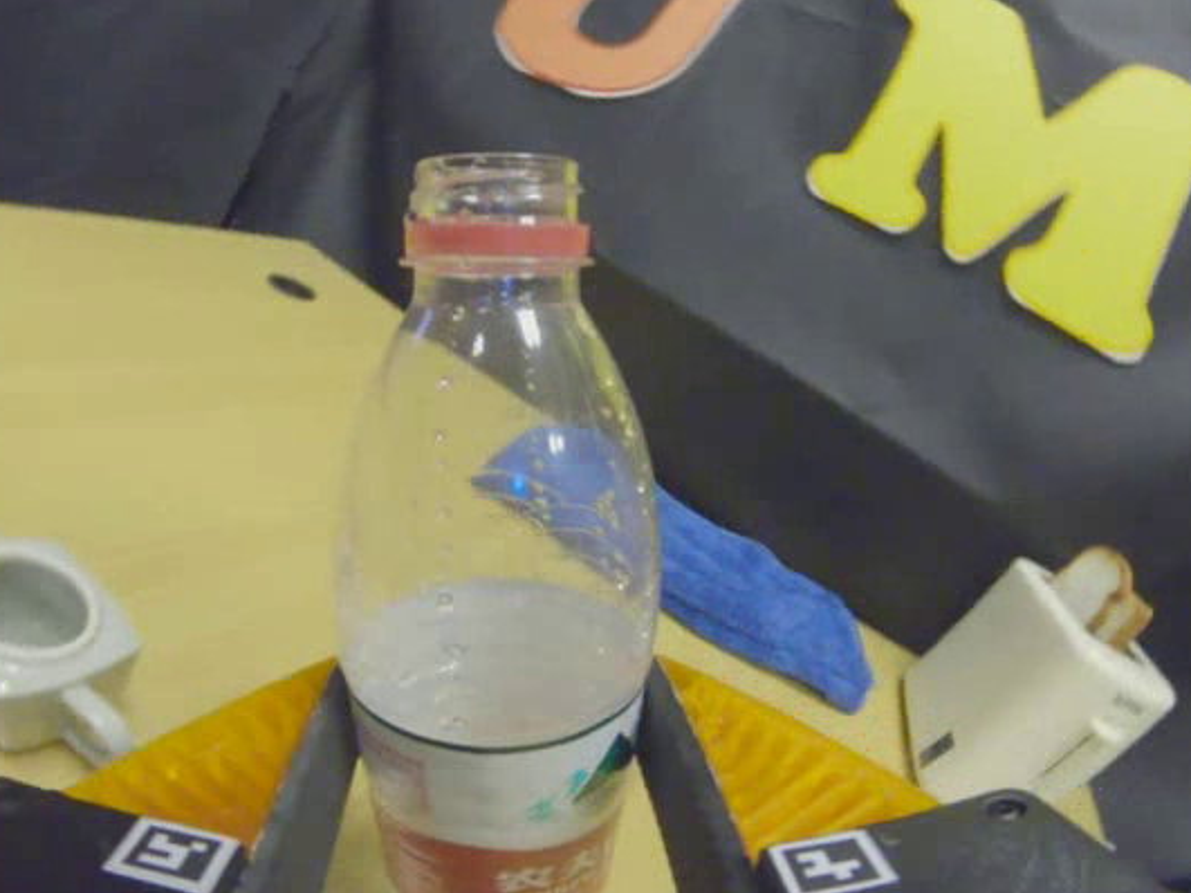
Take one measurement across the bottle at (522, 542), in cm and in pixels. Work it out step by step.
Physical size: about 5.4 cm
Edges: (339, 542), (658, 542)
Size in pixels = 658 - 339 = 319 px
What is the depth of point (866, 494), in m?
0.592
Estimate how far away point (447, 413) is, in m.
0.110
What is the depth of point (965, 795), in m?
0.309
